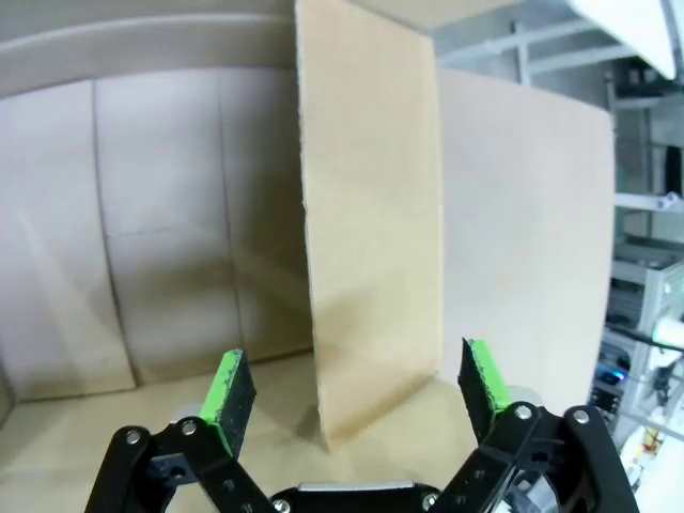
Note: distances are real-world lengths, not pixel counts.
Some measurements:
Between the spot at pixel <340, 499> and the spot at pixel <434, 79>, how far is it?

22.4 cm

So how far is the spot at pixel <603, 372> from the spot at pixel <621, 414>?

31.4 cm

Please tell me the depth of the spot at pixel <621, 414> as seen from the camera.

118.5 cm

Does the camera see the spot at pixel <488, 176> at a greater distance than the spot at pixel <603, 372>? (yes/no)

no

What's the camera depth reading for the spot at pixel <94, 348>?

25.9 cm

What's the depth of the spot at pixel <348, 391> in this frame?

19.9 cm

